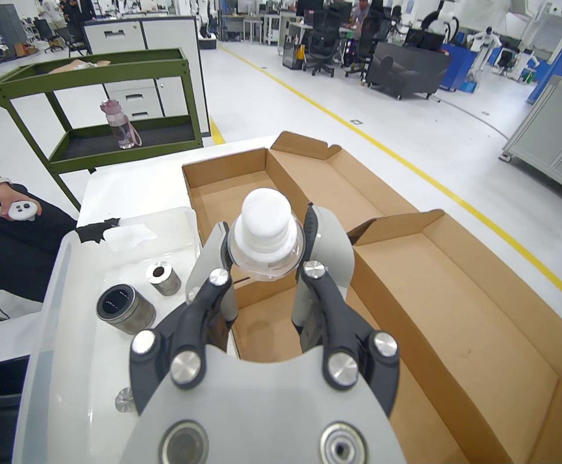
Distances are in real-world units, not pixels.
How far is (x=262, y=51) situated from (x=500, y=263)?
593.1 centimetres

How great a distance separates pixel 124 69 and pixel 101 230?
2.227 feet

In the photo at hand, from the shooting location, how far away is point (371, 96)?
2873 millimetres

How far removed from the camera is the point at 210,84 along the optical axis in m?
2.92

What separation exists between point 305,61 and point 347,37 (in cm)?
82.7

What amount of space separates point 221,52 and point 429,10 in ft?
12.75

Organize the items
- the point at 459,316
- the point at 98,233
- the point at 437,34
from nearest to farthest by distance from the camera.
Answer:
the point at 459,316, the point at 98,233, the point at 437,34

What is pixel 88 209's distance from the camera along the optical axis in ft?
1.55

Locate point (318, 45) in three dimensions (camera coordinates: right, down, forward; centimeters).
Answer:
(70.8, -291.3, 334.0)

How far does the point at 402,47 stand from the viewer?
8.324 feet

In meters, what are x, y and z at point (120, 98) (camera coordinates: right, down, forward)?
(-1.158, -0.922, 1.502)

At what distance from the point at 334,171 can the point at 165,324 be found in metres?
0.58

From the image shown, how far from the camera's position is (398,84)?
8.950ft

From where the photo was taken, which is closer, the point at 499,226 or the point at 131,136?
the point at 131,136

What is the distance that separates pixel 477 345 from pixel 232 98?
2987mm

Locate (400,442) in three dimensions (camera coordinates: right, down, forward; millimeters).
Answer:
(150, 264, 223)

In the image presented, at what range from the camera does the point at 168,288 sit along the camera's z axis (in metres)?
0.33

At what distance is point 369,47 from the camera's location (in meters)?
3.18

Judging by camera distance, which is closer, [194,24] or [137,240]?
[137,240]

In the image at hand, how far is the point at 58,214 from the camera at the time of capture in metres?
0.61

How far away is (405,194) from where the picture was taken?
1.44m

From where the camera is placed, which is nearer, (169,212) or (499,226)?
(169,212)

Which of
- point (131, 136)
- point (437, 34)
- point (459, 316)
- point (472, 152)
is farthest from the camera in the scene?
point (437, 34)
